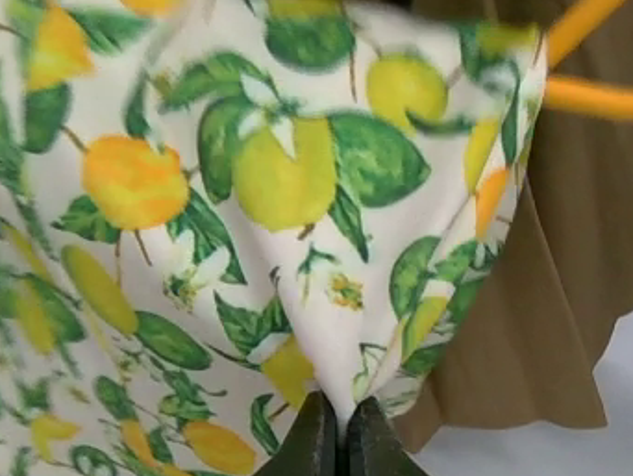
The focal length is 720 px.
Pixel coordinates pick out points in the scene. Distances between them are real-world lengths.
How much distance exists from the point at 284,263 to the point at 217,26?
0.193 ft

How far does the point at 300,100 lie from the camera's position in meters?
0.16

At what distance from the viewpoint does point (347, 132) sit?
0.499 feet

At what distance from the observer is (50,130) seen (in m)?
0.17

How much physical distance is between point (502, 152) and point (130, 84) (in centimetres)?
8.3

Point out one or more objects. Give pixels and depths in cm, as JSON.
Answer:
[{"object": "lemon skirt", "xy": [136, 189], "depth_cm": 16.3}]

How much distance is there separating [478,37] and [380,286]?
0.192 ft

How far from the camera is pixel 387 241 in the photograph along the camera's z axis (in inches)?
5.78

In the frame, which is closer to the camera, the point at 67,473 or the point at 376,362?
the point at 376,362

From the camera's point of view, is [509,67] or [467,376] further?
[467,376]

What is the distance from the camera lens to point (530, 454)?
397 millimetres

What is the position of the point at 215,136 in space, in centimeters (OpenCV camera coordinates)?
(-2.1, -2.1, 15.6)

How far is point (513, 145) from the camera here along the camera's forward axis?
0.504ft

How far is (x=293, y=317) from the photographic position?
0.14 metres

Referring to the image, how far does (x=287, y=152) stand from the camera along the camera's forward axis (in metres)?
0.15

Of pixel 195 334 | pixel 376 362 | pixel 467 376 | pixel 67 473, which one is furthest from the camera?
pixel 467 376

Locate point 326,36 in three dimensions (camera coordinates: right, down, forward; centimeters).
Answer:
(0.2, -4.3, 16.1)

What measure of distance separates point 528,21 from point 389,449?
0.19 m
